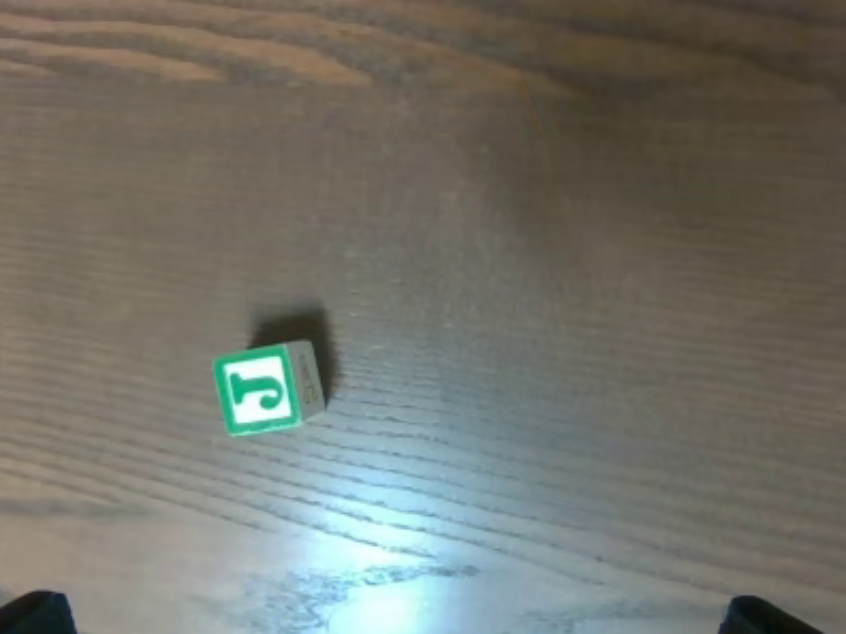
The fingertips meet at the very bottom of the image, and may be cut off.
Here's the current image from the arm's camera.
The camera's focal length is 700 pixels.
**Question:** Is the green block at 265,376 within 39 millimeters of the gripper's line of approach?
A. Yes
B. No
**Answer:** B.

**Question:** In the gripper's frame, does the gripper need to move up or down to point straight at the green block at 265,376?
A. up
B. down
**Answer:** B.

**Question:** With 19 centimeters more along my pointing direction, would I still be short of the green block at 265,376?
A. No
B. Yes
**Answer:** A.

